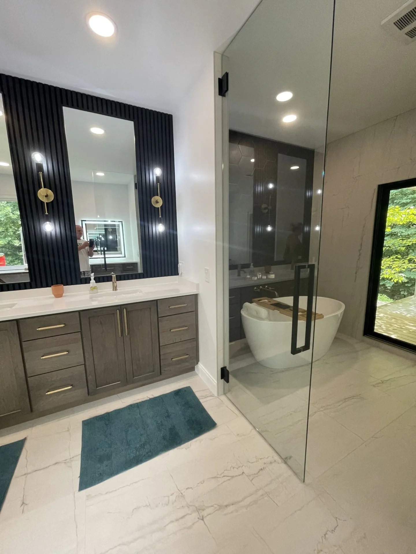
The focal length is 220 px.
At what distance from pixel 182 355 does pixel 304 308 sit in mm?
1362

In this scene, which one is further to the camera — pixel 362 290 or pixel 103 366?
pixel 362 290

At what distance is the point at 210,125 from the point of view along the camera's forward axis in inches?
72.2

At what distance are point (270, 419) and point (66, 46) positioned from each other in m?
3.23

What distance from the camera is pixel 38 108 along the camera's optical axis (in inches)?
77.5

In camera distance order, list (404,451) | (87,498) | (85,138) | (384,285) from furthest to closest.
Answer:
(384,285)
(85,138)
(404,451)
(87,498)

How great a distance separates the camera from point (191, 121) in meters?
2.12

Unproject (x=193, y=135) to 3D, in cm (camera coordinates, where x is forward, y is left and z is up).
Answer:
(212, 14, 136)

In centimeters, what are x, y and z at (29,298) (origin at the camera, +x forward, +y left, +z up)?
(207, 168, -20)

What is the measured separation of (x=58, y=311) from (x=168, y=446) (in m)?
1.33

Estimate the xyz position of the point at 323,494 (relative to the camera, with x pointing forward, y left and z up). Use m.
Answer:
(1.30, -0.68, -1.29)

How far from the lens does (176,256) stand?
2732mm

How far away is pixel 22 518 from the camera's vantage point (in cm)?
122

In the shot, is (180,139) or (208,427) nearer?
(208,427)

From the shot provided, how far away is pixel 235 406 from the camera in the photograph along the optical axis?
2014 mm

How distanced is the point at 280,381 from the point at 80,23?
3139mm

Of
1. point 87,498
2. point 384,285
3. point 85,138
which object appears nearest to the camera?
point 87,498

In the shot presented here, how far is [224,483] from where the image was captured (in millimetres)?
1371

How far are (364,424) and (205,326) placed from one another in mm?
1537

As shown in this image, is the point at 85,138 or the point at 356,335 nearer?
the point at 85,138

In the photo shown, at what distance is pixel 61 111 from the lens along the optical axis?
2.05 metres

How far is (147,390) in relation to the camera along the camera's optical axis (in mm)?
2236

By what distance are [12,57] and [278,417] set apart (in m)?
3.48
